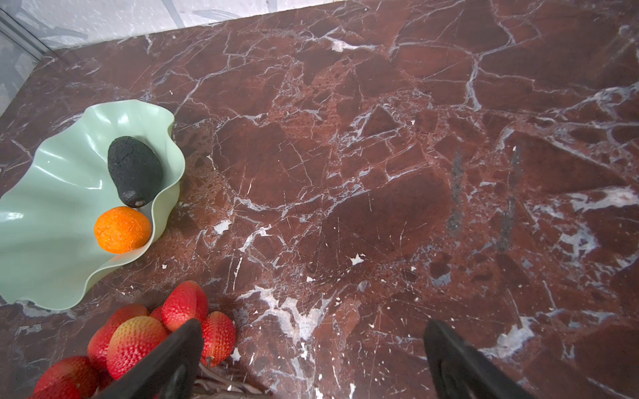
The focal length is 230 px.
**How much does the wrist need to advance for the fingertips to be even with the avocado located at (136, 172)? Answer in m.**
Estimated 0.185m.

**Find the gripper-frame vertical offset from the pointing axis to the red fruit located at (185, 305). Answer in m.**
Move the gripper 0.067m down.

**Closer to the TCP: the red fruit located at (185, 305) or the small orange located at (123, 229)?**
That would be the red fruit.

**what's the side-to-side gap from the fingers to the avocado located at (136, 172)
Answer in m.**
From here, 0.197m left.

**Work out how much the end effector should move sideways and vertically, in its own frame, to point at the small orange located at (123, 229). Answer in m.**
The gripper should go 0.197m left and 0.046m down.

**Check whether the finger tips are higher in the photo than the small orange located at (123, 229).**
No.

